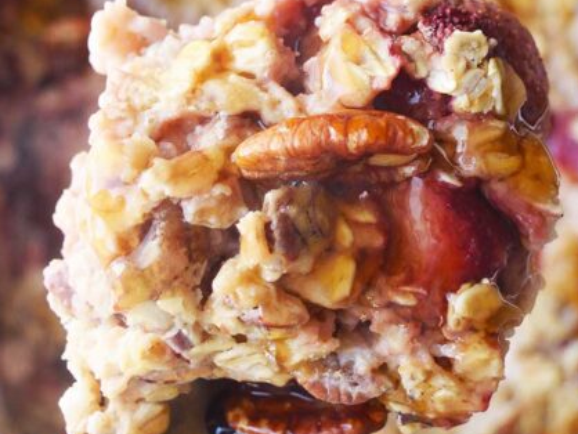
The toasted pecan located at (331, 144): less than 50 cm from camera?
Yes.
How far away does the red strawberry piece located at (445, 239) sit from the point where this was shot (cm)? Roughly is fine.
Relative to the camera, the red strawberry piece located at (445, 239) sits at a depth of 31 cm.
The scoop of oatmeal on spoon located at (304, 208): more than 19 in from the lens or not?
No.
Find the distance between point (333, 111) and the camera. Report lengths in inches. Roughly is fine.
The depth of point (333, 111) is 12 in.
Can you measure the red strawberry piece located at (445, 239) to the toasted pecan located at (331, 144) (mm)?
Between the red strawberry piece located at (445, 239) and the toasted pecan located at (331, 144), the distance is 24 mm.
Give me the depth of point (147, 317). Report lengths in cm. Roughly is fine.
Point (147, 317) sits 31 cm from the camera.
